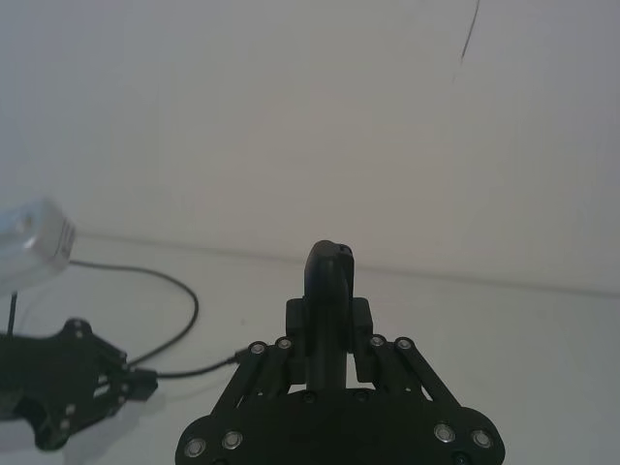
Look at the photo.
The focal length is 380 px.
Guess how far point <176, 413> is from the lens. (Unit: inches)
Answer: Approx. 12.6 in.
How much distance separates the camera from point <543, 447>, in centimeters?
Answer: Approx. 31.1 cm.
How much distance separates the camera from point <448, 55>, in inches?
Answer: Approx. 18.1 in.
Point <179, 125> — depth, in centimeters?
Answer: Approx. 54.2 cm.
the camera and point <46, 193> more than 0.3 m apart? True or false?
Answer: True.
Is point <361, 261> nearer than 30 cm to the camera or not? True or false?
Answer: False.
